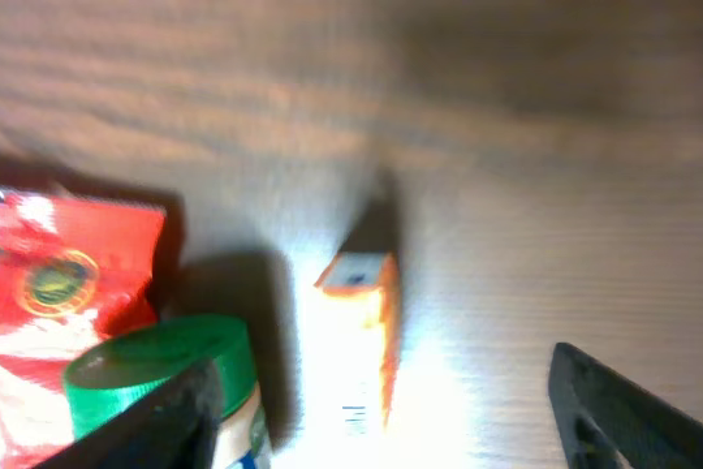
Can you tell me the distance from the gripper's fingers to the red snack bag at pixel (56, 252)?
=> ~15.5 cm
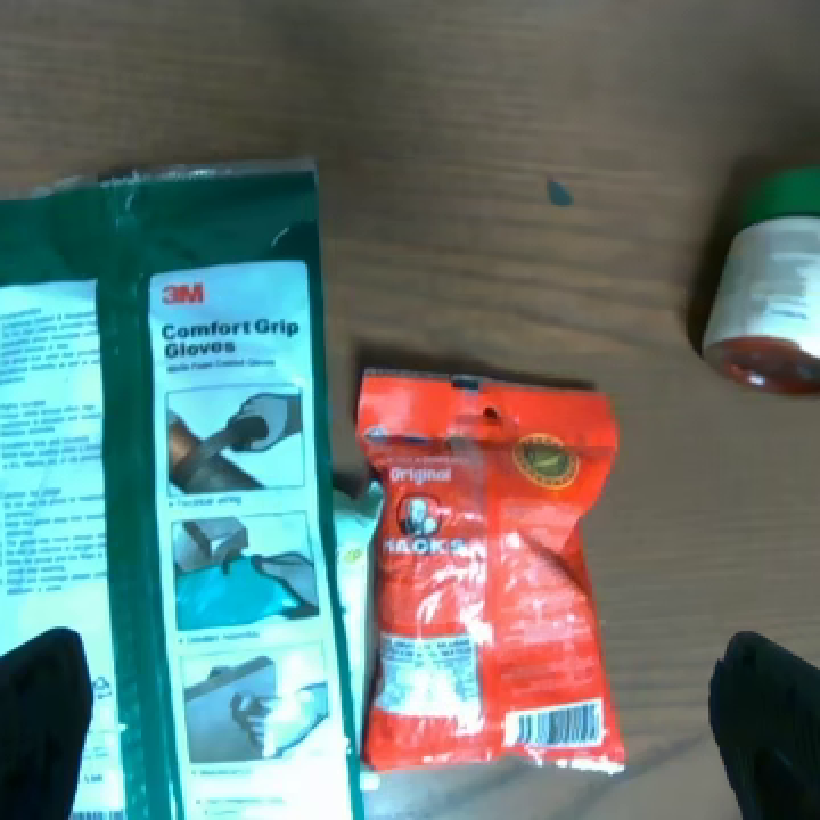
Can you tell me the distance from the gripper's fingers to the red snack bag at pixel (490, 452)?
=> ~21.1 cm
